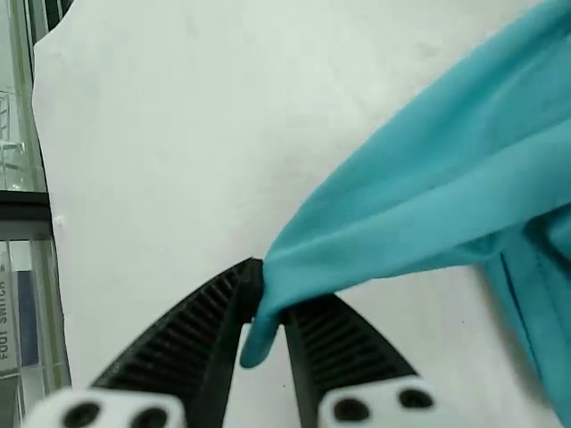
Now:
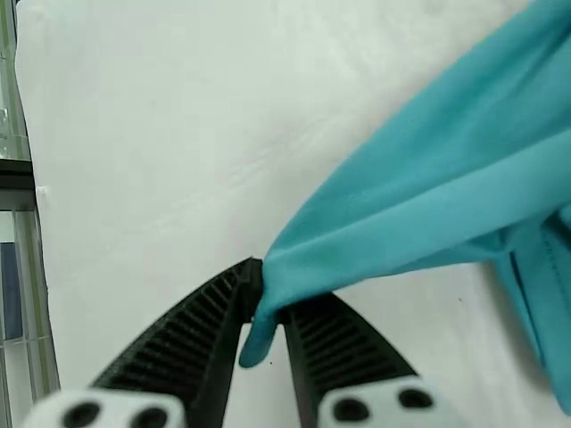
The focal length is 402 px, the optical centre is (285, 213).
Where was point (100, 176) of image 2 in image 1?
[114, 205]
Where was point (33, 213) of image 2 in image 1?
[49, 242]
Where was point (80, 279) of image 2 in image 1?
[95, 305]
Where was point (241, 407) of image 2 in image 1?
out of view
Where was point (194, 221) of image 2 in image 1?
[205, 246]
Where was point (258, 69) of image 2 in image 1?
[262, 102]
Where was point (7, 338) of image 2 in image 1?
[23, 365]
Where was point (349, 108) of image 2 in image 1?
[348, 137]
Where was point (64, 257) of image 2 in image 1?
[80, 284]
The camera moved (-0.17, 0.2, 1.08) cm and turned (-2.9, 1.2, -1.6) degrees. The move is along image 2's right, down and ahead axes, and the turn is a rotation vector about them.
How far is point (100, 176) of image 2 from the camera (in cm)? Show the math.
In image 1: (114, 205)
Lens distortion: small
Corrected for the turn = (114, 205) rotated by (2.9, -1.2, 1.6) degrees = (104, 179)
Parallax in x = 104 - 100 = 4 px, too small to triangulate
Depth ≈ 35.0 cm
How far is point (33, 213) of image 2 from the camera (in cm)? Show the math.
In image 1: (49, 242)
Lens distortion: small
Corrected for the turn = (49, 242) rotated by (2.9, -1.2, 1.6) degrees = (38, 215)
Parallax in x = 38 - 33 = 5 px, too small to triangulate
Depth ≈ 47.7 cm
